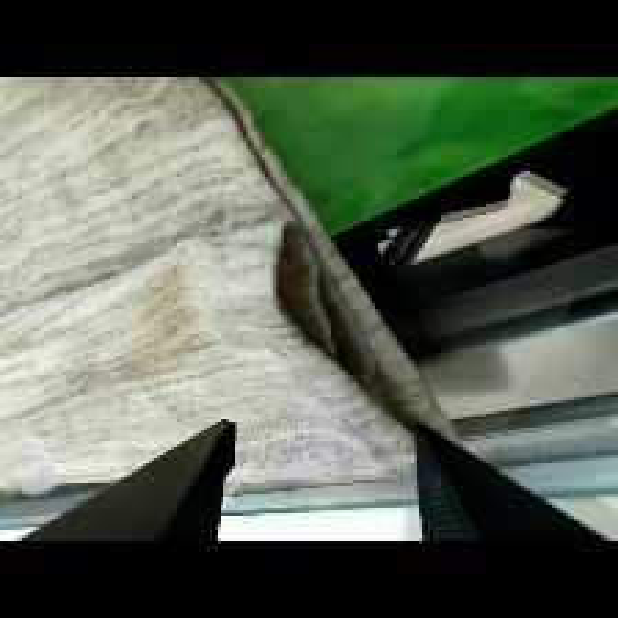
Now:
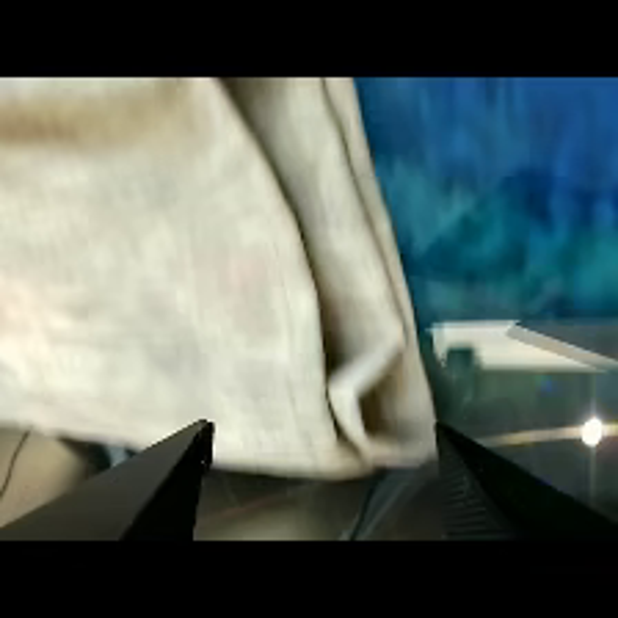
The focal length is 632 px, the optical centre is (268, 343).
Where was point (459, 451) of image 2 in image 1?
on the gripper
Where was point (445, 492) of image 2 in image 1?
on the gripper
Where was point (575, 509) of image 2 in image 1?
on the gripper
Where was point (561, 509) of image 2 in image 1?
on the gripper
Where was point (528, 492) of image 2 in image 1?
on the gripper
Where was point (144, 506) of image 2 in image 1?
on the gripper
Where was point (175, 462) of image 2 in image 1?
on the gripper
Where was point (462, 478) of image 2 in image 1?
on the gripper
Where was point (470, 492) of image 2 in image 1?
on the gripper
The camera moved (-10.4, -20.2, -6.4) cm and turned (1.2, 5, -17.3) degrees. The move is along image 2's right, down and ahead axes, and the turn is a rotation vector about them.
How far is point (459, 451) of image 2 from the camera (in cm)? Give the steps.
Match in image 1: it moves with the camera, so can't triangulate
Depth ≈ 14.4 cm
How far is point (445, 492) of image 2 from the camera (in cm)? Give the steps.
Match in image 1: it moves with the camera, so can't triangulate
Depth ≈ 15.4 cm
